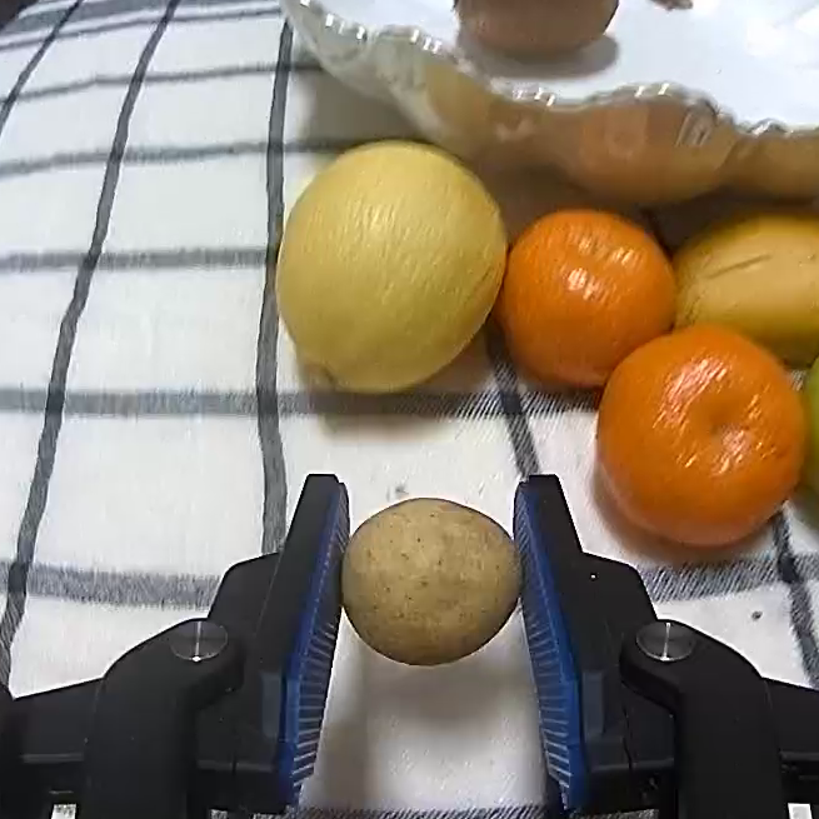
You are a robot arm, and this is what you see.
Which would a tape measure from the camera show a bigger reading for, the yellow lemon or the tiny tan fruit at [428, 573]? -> The yellow lemon.
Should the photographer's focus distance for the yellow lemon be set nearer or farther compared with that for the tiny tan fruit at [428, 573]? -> Farther.
